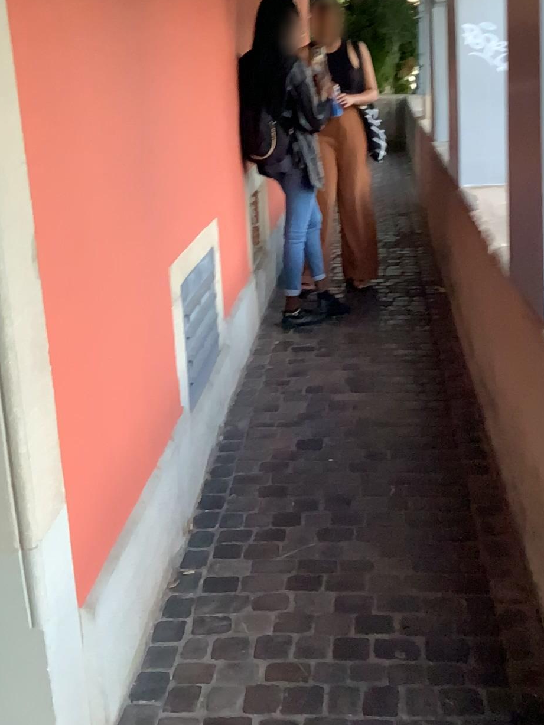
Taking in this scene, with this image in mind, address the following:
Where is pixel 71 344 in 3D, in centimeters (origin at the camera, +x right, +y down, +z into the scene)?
(-39, -4, 188)

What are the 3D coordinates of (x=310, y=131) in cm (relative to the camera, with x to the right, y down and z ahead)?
(19, -111, 446)

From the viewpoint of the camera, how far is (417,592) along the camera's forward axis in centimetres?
249

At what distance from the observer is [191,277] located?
3082 mm

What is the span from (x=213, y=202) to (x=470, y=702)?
204cm

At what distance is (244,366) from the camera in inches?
164

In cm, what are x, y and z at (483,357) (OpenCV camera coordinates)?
(84, -2, 372)

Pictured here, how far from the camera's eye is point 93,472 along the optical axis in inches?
80.7

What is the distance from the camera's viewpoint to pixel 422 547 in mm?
2696

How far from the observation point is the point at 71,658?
1847 mm

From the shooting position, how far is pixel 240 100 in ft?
13.7

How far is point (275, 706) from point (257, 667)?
0.15m

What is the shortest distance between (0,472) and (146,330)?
2.80ft

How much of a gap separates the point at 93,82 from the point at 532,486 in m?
1.49

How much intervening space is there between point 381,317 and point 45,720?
10.4ft

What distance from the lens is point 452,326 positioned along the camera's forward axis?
174 inches

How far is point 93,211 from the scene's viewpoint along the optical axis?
202 centimetres
